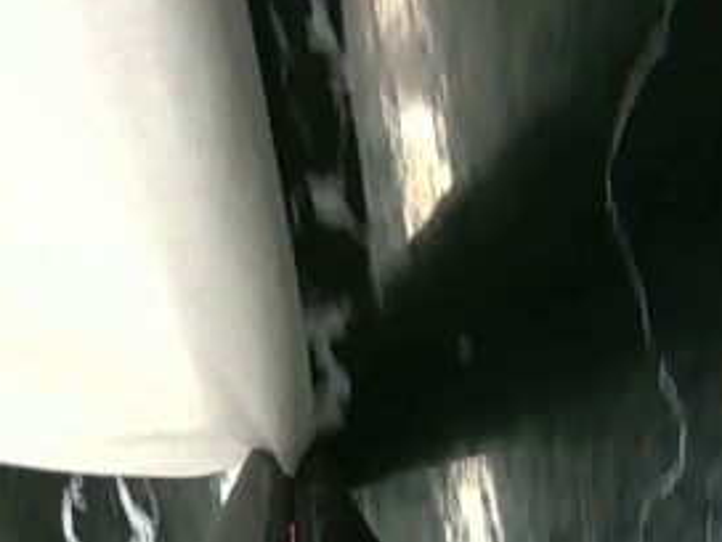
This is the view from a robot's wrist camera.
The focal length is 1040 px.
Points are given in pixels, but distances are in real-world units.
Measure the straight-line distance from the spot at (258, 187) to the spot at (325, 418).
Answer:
~3.7 centimeters
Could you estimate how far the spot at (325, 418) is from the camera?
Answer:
~14.3 centimeters
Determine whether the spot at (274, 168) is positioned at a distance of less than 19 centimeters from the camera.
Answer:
Yes
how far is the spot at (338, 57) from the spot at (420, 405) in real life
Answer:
~4.7 centimeters
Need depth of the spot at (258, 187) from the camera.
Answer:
~12.3 centimeters
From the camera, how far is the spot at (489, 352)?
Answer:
~12.6 centimeters
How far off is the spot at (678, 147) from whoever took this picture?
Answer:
~10.5 centimeters
